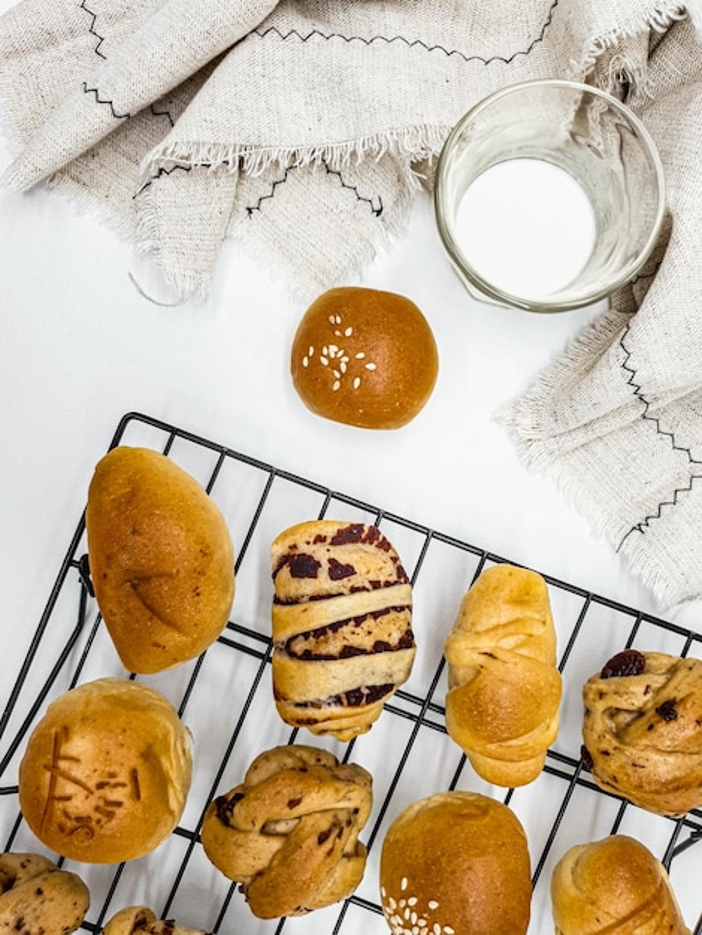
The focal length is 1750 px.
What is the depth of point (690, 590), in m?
0.695
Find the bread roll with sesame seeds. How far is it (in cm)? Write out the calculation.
Pixel: (365, 357)
Edge pixels: (299, 326), (430, 392)
Size in the image = √((430 - 299)² + (392 - 326)²) = 147 px
Actual size ≈ 5.6 cm
Depth = focal length · actual size / size in the image = 1750 · 5.6 / 147 = 66.7 cm
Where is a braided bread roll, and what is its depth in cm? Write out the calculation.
Pixel: (504, 675)
Edge pixels: (504, 565), (504, 786)
Size in the image = 786 - 565 = 221 px
Actual size ≈ 8.2 cm
Depth = focal length · actual size / size in the image = 1750 · 8.2 / 221 = 64.9 cm
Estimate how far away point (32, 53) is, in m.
0.694
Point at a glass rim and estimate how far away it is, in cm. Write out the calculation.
Pixel: (544, 302)
Edge pixels: (508, 305), (586, 84)
Size in the image = √((586 - 508)² + (305 - 84)²) = 234 px
Actual size ≈ 8.9 cm
Depth = focal length · actual size / size in the image = 1750 · 8.9 / 234 = 66.6 cm
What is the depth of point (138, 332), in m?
0.704
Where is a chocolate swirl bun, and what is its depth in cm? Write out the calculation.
Pixel: (338, 626)
Edge pixels: (338, 738), (339, 522)
Size in the image = √((339 - 338)² + (738 - 522)²) = 216 px
Actual size ≈ 8.0 cm
Depth = focal length · actual size / size in the image = 1750 · 8.0 / 216 = 64.8 cm
